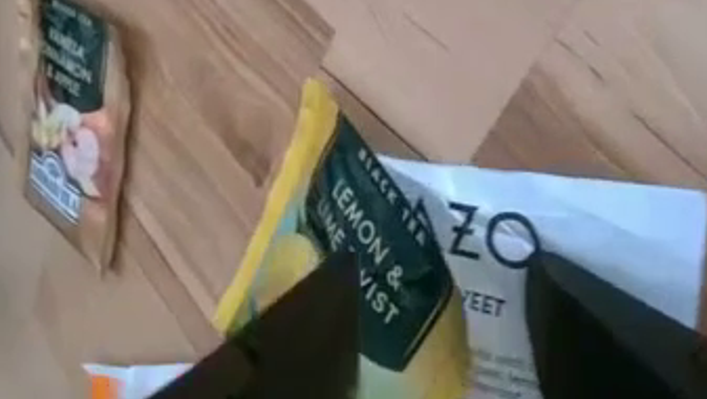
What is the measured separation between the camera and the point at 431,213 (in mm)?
121

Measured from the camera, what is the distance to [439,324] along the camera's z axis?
4.69 inches

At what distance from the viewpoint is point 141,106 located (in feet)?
0.61

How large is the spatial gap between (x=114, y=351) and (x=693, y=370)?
19.1cm

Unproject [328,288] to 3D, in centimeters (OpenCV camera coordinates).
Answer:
(-0.3, 1.2, 9.1)

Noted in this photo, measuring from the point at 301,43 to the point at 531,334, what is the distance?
76mm

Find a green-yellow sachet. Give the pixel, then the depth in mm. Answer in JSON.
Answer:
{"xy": [395, 274], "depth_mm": 123}

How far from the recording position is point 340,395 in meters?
0.09

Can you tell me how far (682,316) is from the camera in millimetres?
95

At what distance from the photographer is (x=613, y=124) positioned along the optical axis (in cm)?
9.9

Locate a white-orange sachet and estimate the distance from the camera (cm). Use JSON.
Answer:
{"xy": [630, 238], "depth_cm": 9.9}

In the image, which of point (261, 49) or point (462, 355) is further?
point (261, 49)

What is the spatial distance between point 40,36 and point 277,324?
0.564ft

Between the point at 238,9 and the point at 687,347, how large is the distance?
0.12m

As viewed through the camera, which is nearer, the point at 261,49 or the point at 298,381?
the point at 298,381

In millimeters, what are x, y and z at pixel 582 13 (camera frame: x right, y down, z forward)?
(34, -28, 100)

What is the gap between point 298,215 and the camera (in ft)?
0.48

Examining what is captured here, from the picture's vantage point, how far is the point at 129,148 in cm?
19.5

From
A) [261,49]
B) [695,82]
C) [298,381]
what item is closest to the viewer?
[298,381]
